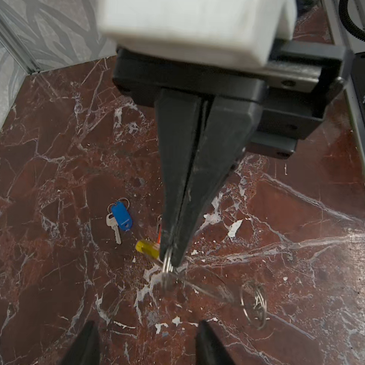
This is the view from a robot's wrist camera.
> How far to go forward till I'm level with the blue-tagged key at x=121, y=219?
27.3 cm
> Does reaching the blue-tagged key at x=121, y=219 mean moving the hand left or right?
left
